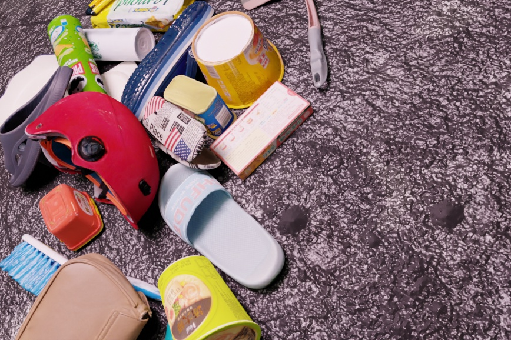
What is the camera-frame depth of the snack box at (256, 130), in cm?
84.8
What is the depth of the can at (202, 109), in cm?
89.0
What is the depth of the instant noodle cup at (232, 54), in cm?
89.3
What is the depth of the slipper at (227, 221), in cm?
78.0
